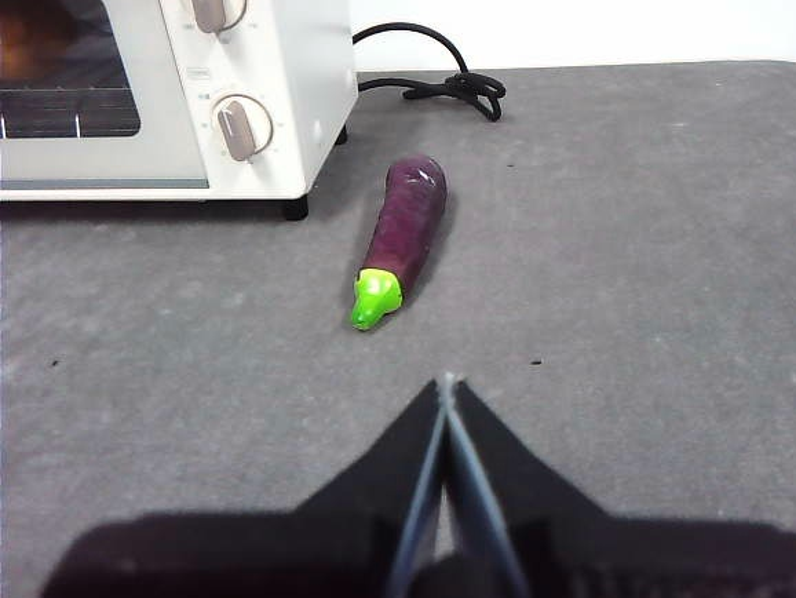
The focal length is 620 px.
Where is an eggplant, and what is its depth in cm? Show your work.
Pixel: (411, 212)
Edges: (373, 236), (428, 253)
Size in the image = √((428 - 373)² + (253 - 236)²) = 58 px
True size ≈ 3.5 cm
Distance from the camera = focal length × true size / size in the image = 620 × 3.5 / 58 = 37.4 cm
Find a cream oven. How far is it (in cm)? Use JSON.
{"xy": [172, 72], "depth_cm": 37.1}
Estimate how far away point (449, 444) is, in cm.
11.1
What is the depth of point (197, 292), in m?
0.375
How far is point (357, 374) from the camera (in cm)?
31.3
